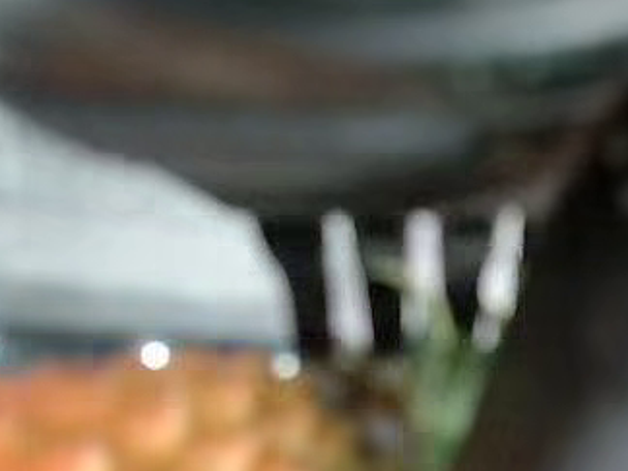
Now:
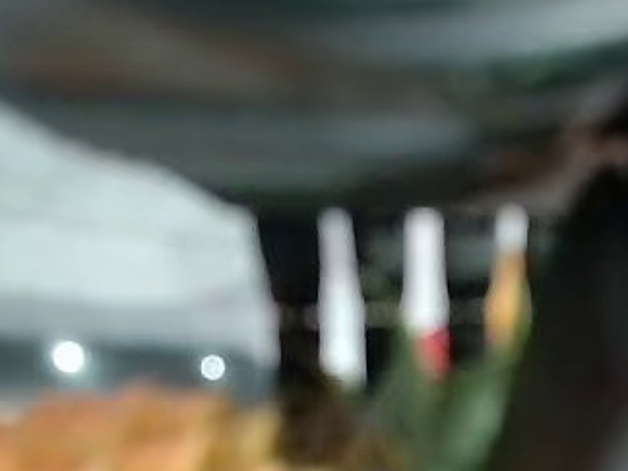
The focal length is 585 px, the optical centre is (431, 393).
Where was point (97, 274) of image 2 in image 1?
[185, 274]
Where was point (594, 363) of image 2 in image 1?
on the gripper
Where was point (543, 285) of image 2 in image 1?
on the gripper
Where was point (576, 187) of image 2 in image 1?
on the gripper
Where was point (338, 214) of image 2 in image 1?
on the gripper
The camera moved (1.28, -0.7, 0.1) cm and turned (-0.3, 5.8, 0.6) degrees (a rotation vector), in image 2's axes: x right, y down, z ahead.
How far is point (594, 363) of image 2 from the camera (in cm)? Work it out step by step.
Same point in image 1: it moves with the camera, so can't triangulate
Estimated depth ≈ 6.2 cm
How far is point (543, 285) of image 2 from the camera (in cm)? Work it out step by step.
Same point in image 1: it moves with the camera, so can't triangulate
Estimated depth ≈ 6.9 cm
